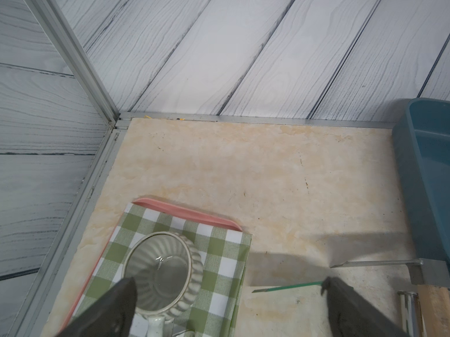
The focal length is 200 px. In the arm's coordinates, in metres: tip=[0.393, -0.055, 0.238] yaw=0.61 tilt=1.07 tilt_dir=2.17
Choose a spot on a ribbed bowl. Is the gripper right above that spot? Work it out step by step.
Ribbed bowl: pixel (162, 266)
Going straight down, the gripper lands at: (221, 303)
Offset right in the picture ~ -0.091 m
Offset up in the picture ~ 0.046 m
Picture right, in the arm's axes = (cos(yaw), sin(yaw)) = (cos(0.61), sin(0.61)) = (0.820, 0.573)
Picture up, in the arm's axes = (-sin(yaw), cos(yaw)) = (-0.573, 0.820)
Move = offset right * picture right + offset up * picture up = -0.091 * (0.820, 0.573) + 0.046 * (-0.573, 0.820) = (-0.101, -0.014) m
New position = tip + move = (0.393, -0.055) + (-0.101, -0.014) = (0.292, -0.069) m
Distance to move = sqrt((-0.101)**2 + (-0.014)**2) = 0.102 m
Lined up (within 0.02 m)? 0.102 >= 0.02, so no
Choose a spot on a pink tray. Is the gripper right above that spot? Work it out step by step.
Pink tray: pixel (180, 212)
Going straight down, the gripper lands at: (221, 303)
Offset right in the picture ~ -0.073 m
Offset up in the picture ~ 0.128 m
Picture right, in the arm's axes = (cos(yaw), sin(yaw)) = (cos(0.61), sin(0.61)) = (0.820, 0.573)
Picture up, in the arm's axes = (-sin(yaw), cos(yaw)) = (-0.573, 0.820)
Move = offset right * picture right + offset up * picture up = -0.073 * (0.820, 0.573) + 0.128 * (-0.573, 0.820) = (-0.133, 0.063) m
New position = tip + move = (0.393, -0.055) + (-0.133, 0.063) = (0.260, 0.008) m
Distance to move = sqrt((-0.133)**2 + 0.063**2) = 0.147 m
Lined up (within 0.02 m)? 0.147 >= 0.02, so no
